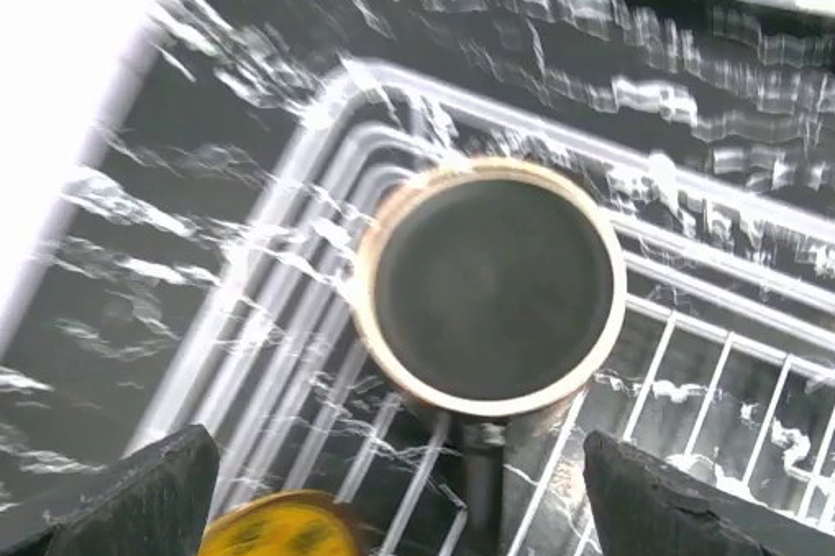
[INFO] forward reach from the jaw tips to the dark mug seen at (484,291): 3.7 inches
[INFO] the yellow plate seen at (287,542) depth from viewpoint: 11.3 inches
[INFO] the yellow plate horizontal offset from tool tip: left 2.1 inches
